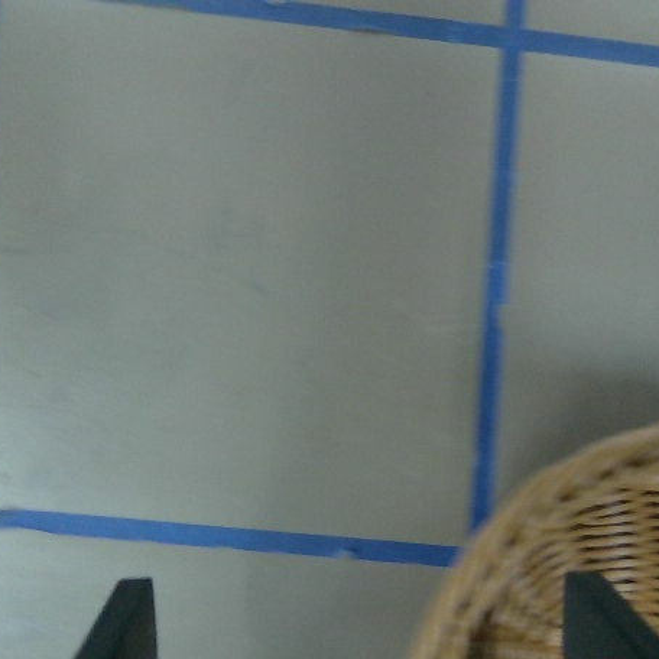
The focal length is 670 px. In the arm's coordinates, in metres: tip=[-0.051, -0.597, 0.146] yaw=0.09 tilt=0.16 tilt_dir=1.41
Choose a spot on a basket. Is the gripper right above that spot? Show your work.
Basket: pixel (656, 506)
Where the gripper would land: (320, 486)
Error right in the image ≈ 0.148 m
Error up in the image ≈ -0.010 m
Image right, in the arm's axes = (cos(yaw), sin(yaw)) = (cos(0.09), sin(0.09)) = (0.996, 0.090)
Image up, in the arm's axes = (-sin(yaw), cos(yaw)) = (-0.090, 0.996)
Move = error right × image right + error up × image up = 0.148 × (0.996, 0.090) + (-0.010) × (-0.090, 0.996) = (0.148, 0.003) m
Target = tip + move = (-0.051, -0.597) + (0.148, 0.003) = (0.097, -0.594) m
Length of the move = √(0.148² + 0.003²) = 0.148 m
Lined up (within 0.02 m)? 0.148 ≥ 0.02, so no
